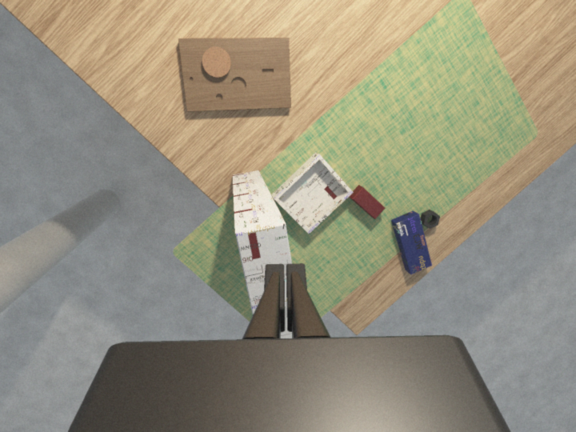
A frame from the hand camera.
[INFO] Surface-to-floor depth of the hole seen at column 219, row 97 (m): 0.004 m
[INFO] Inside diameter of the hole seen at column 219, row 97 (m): 0.009 m
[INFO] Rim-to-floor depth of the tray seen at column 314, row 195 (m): 0.019 m
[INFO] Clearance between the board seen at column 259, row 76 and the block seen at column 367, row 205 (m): 0.155 m
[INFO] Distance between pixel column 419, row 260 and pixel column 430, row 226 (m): 0.059 m
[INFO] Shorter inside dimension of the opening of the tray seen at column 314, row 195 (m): 0.067 m
